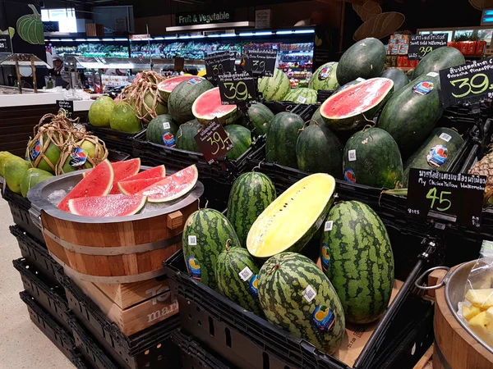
The nearer to the camera, of point (440, 189) and point (364, 46), is point (440, 189).
Measured in 3D, the distance from the striped green watermelon at (358, 260) to the price tag holder at (446, 196) is 0.236 metres.
The camera sees the price tag holder at (446, 196) at a depth of 1.170 metres.
The distance between the camera and the striped green watermelon at (358, 260) comes out to 1.183 metres.
The distance from the camera to point (241, 302) is 1.233 metres.
Going straight from point (283, 302) to point (241, 302) covers 0.160 metres.
Point (283, 302) lies at roughly 1.100 metres from the camera.
In the real scene, point (440, 189) and point (364, 46) are separated by 0.710 metres, point to point.
